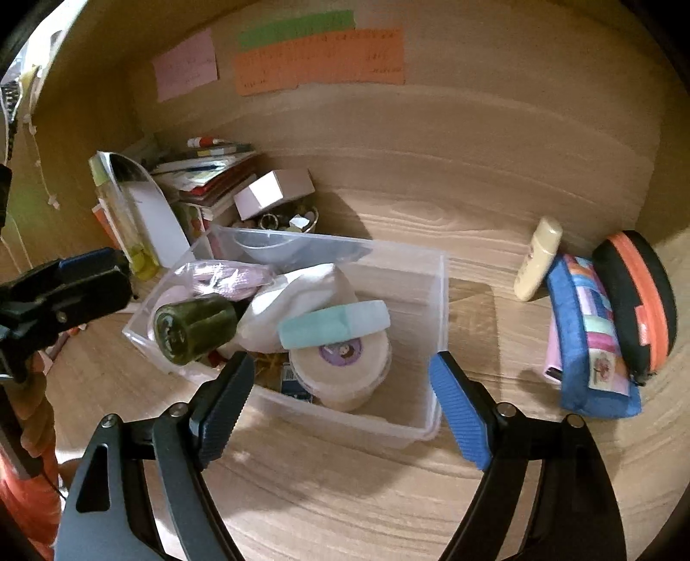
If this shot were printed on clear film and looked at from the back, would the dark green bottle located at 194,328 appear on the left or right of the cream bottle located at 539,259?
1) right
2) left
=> 1
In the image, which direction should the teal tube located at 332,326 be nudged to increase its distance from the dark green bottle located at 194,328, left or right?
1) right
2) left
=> 1
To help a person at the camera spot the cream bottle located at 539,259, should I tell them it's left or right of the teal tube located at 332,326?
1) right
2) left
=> 1
